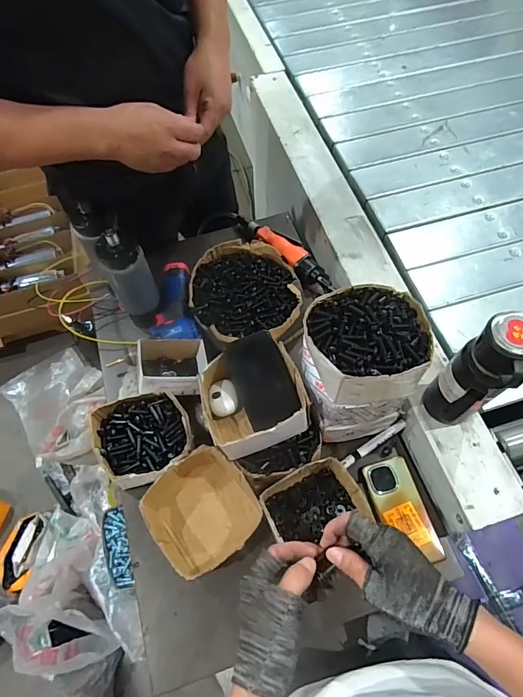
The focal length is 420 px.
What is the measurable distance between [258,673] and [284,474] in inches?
11.41

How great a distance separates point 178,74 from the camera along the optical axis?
0.61m

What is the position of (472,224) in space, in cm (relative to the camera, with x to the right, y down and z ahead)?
(44.8, -26.3, 88.8)

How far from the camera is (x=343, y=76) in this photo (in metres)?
1.20

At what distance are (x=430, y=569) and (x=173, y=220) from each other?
789mm

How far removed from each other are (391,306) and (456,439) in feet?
0.86

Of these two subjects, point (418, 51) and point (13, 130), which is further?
point (418, 51)

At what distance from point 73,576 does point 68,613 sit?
4.77 inches

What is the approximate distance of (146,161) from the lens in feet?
1.97

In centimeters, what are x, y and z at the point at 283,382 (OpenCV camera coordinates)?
(3.4, 5.2, 64.3)

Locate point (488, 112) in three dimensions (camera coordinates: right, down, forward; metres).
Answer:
(0.565, -0.587, 1.038)

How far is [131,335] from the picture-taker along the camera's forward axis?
836 mm

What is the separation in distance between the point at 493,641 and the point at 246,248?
0.72 meters

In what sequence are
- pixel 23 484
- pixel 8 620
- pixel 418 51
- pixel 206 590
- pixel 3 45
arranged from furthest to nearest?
1. pixel 23 484
2. pixel 418 51
3. pixel 8 620
4. pixel 206 590
5. pixel 3 45

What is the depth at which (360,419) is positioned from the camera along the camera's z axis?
63.6 centimetres

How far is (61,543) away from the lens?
3.880 ft

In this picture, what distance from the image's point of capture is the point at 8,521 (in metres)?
1.29

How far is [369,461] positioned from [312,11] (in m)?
1.30

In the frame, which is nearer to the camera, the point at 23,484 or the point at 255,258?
the point at 255,258

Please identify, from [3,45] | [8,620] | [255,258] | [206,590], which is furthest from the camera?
[8,620]

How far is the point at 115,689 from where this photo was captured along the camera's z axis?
1077 mm

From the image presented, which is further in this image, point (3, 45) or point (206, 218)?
point (206, 218)

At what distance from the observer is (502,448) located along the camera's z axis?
2.172 feet
